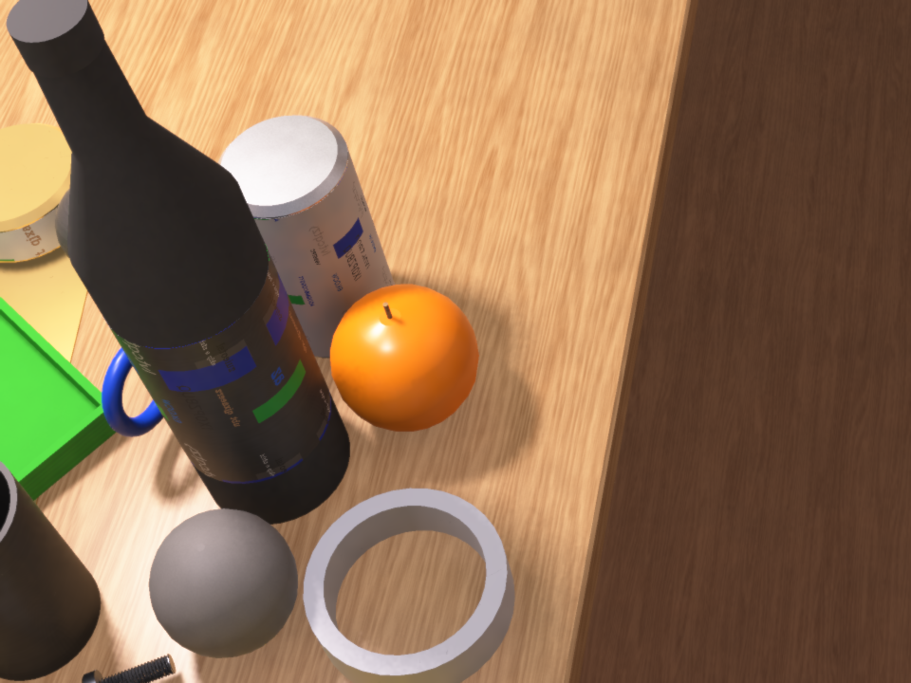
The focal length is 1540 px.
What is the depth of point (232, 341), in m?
0.648
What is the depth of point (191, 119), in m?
0.943
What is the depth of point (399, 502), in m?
0.724
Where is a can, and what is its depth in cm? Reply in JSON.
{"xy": [310, 218], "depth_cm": 72.4}
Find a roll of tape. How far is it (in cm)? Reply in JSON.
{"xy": [379, 527], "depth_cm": 73.2}
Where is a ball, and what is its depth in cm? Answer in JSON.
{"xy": [223, 583], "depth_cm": 67.1}
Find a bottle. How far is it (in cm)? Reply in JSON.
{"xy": [184, 281], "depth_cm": 61.1}
